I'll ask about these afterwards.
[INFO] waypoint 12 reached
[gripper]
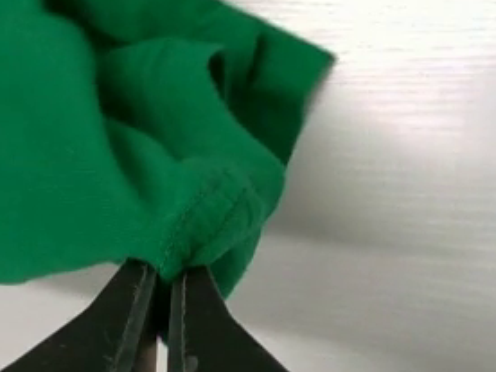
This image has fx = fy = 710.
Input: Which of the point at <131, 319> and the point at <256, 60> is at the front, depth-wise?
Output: point at <131, 319>
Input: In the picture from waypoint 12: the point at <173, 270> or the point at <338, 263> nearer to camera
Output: point at <173, 270>
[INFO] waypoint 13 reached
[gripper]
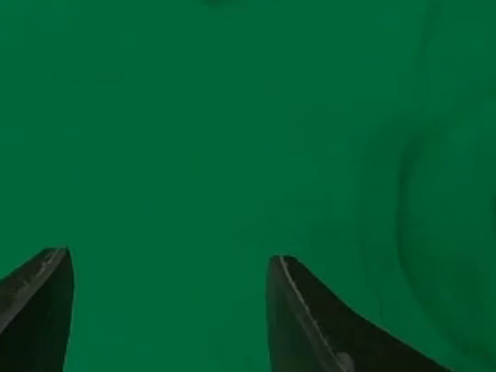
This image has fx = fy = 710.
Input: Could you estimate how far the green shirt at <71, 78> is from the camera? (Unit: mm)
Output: 400
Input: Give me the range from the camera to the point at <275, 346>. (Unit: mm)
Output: 132
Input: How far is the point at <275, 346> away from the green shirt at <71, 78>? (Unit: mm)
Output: 302
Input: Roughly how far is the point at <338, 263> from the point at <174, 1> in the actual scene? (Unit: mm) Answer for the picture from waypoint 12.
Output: 128
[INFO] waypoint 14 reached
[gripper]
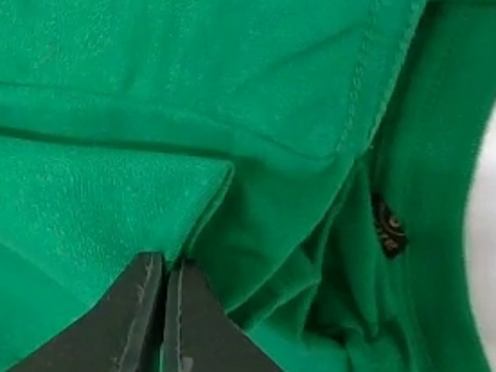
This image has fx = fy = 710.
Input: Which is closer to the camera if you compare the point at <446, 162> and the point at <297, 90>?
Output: point at <297, 90>
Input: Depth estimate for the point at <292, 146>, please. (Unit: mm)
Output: 156
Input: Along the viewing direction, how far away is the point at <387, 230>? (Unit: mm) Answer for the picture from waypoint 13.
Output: 359
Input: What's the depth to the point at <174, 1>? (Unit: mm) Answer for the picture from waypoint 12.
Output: 285
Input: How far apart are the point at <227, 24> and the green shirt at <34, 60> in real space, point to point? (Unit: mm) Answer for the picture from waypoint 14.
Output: 55
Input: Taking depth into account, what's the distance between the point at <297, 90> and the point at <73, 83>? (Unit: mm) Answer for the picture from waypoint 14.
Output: 61
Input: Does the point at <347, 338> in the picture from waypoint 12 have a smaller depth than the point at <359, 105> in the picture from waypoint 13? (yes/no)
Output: yes
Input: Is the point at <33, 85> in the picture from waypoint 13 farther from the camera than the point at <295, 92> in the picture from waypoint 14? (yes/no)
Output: yes
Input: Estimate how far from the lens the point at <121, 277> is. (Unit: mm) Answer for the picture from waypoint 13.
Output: 386
